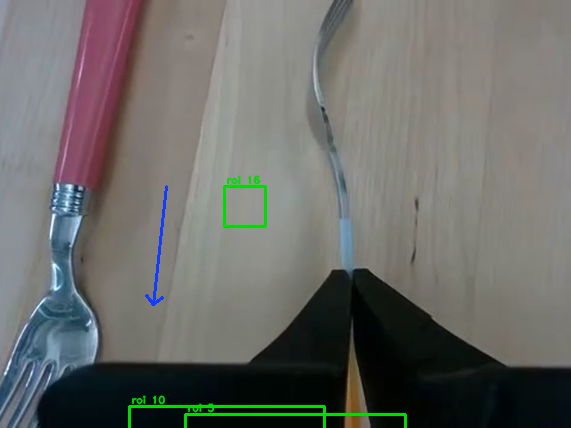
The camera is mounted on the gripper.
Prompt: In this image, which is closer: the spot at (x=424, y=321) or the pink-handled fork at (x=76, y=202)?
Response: The spot at (x=424, y=321)

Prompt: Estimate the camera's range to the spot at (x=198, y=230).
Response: 12.6 centimetres

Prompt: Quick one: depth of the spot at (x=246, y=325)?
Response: 12.0 centimetres

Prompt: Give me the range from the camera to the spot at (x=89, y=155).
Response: 12.9 centimetres

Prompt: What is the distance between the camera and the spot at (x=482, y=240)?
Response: 11.5 centimetres

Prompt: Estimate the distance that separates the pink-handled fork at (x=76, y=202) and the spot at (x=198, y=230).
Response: 4.0 centimetres

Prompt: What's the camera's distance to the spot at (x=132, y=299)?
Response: 12.6 centimetres

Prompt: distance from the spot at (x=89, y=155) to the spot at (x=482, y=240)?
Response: 12.8 centimetres

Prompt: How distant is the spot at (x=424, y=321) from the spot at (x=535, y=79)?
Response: 9.7 centimetres

